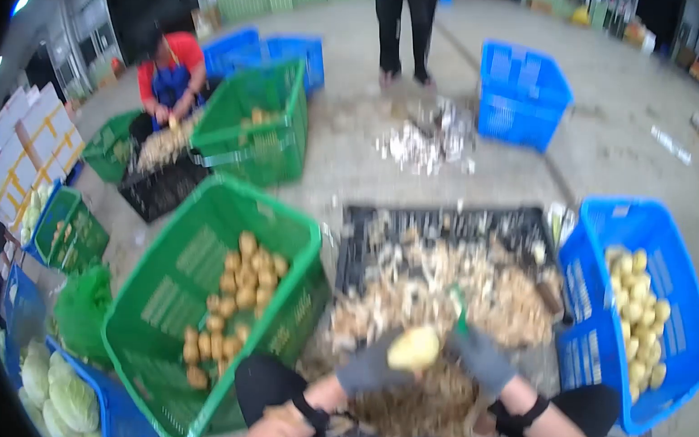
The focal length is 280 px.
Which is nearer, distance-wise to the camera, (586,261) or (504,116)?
(586,261)

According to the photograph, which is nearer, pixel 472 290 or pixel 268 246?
pixel 472 290

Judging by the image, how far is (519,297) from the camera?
1.696 ft

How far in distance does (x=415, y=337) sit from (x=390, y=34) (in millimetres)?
1751

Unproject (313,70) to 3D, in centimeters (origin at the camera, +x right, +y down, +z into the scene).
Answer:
(-26.6, -94.6, 160.4)

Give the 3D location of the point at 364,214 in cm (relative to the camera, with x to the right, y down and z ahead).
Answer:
(4.0, -1.0, 73.3)

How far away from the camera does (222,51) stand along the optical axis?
6.355 ft

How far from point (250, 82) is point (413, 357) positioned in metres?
1.648

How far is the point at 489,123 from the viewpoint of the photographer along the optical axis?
1.164 metres

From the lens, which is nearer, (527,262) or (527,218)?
(527,262)

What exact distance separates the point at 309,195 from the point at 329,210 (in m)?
0.126

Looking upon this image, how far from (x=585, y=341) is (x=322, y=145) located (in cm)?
137.1

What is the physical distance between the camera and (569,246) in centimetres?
61.8

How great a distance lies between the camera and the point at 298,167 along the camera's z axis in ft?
3.805

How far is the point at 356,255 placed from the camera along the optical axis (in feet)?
2.168

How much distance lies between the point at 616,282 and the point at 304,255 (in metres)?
0.969

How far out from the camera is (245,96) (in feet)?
4.774

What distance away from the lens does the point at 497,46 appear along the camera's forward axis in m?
1.190

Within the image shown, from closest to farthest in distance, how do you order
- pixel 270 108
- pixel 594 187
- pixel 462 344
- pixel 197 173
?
pixel 462 344
pixel 594 187
pixel 197 173
pixel 270 108

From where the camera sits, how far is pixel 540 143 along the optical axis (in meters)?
1.081

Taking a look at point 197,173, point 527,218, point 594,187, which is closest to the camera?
point 527,218

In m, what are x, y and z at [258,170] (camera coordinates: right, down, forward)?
(-0.394, -0.197, 1.130)

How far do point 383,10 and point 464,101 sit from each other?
2.489ft
